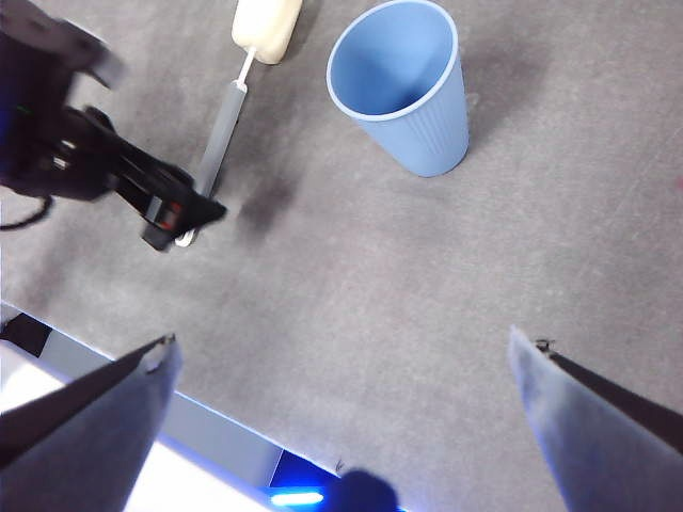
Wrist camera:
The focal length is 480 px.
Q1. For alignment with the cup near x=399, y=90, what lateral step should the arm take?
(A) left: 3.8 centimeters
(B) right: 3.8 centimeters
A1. B

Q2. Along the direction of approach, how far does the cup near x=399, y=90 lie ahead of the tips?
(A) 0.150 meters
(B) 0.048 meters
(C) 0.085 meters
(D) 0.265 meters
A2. D

